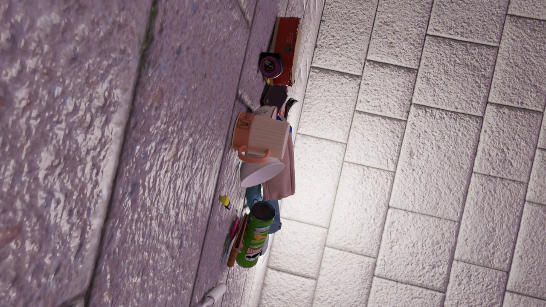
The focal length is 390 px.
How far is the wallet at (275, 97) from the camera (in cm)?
109.2
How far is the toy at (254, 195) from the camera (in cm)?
115.8
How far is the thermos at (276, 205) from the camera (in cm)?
123.3
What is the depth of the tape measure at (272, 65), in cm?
90.8
